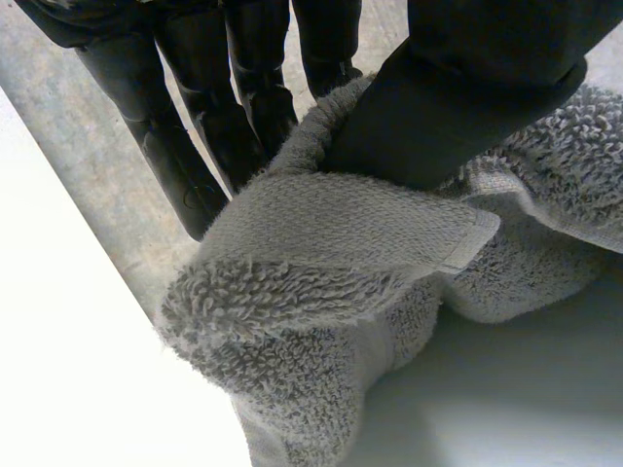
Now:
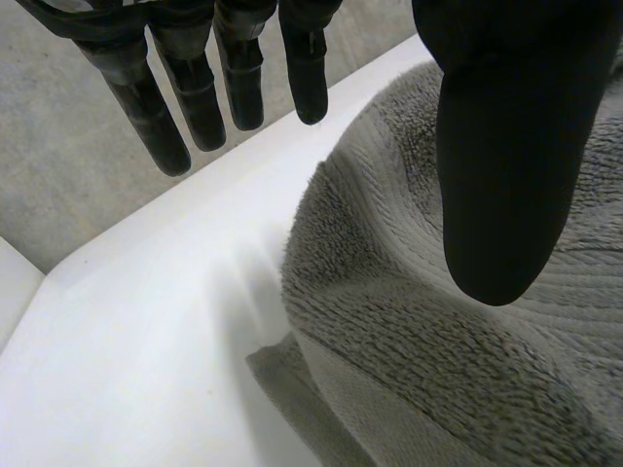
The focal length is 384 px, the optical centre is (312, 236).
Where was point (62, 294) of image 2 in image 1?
[181, 366]
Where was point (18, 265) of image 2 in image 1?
[148, 334]
